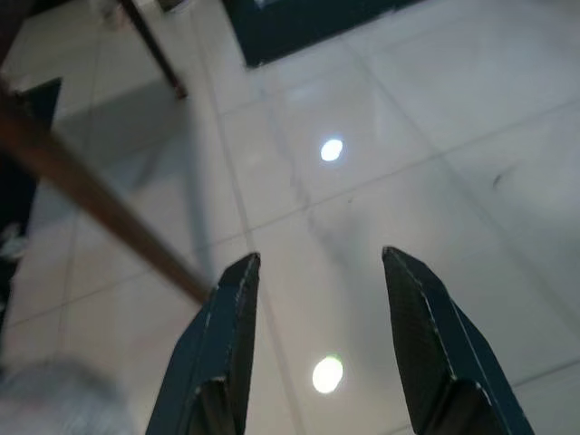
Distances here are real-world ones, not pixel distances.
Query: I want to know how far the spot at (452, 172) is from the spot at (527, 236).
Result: About 22.2 centimetres
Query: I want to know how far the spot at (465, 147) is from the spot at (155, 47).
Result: About 105.3 centimetres
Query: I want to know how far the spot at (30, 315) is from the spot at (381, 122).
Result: About 110.4 centimetres
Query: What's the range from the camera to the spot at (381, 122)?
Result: About 106.3 centimetres
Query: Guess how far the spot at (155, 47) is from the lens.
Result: About 127.0 centimetres
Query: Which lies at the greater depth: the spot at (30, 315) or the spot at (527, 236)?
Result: The spot at (30, 315)
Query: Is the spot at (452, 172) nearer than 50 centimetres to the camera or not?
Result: No
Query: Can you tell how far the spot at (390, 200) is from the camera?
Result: About 90.9 centimetres
